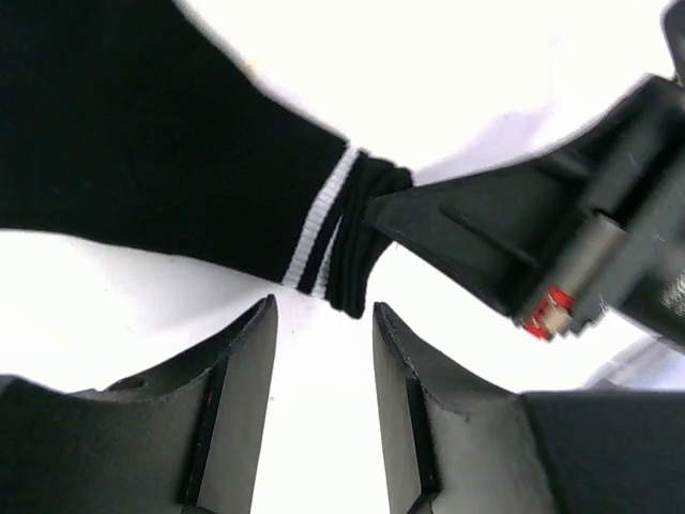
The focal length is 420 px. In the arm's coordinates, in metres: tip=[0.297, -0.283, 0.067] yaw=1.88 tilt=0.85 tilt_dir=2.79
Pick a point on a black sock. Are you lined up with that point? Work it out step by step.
Black sock: pixel (141, 144)
Where the gripper would land if lowered vertically: (266, 276)
Offset right in the picture ≈ -0.048 m
Offset up in the picture ≈ 0.057 m
Picture right, in the arm's axes = (cos(yaw), sin(yaw)) = (cos(1.88), sin(1.88)) = (-0.304, 0.953)
Picture up, in the arm's axes = (-sin(yaw), cos(yaw)) = (-0.953, -0.304)
Move = offset right × picture right + offset up × picture up = -0.048 × (-0.304, 0.953) + 0.057 × (-0.953, -0.304) = (-0.040, -0.063) m
New position = tip + move = (0.297, -0.283) + (-0.040, -0.063) = (0.257, -0.346) m
Length of the move = √((-0.040)² + (-0.063)²) = 0.075 m
Lined up (within 0.02 m)? 0.075 ≥ 0.02, so no
